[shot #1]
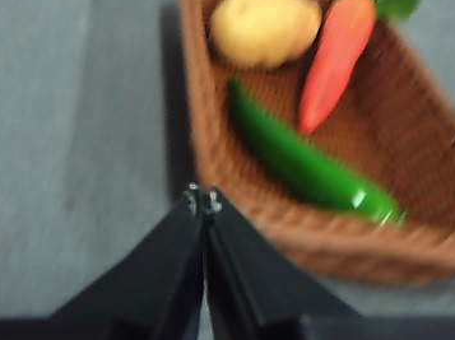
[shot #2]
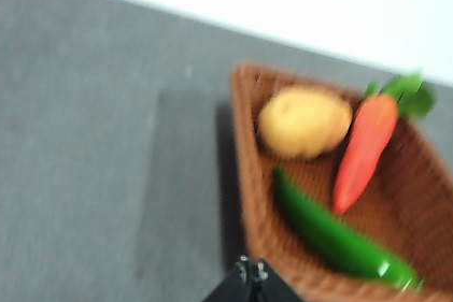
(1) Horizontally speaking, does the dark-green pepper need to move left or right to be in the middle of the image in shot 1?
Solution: left
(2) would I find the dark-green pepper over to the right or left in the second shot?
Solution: right
